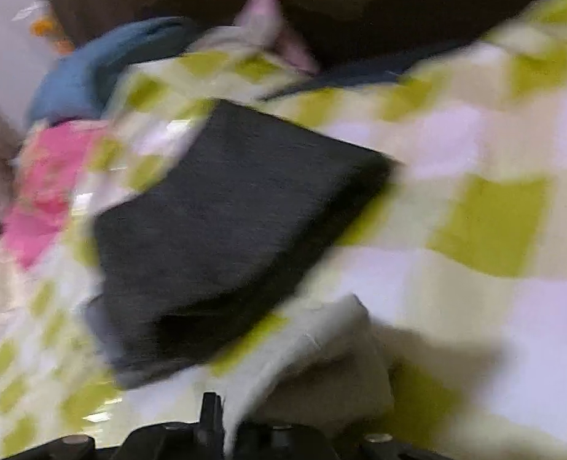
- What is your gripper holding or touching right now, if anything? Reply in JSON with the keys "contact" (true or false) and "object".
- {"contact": true, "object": "pale grey cloth"}
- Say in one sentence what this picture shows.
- A blurry wrist-camera view shows folded cloths lying on a checked fabric, with the gripper at the bottom edge.
- Which of these is closer to the viewer: the point at (49, 29) or the blanket at (563, 251)?
- the blanket at (563, 251)
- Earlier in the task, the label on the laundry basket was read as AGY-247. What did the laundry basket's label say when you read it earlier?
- The laundry basket's label said AGY-247.
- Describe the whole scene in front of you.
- A checked cloth in yellow-green, white and pale tones covers the surface, with a dark grey folded cloth lying on it and a pale grey cloth at the gripper. Pink and blue items that look like fabric are off to the upper left. The area at the top is dark, and the image is blurred.
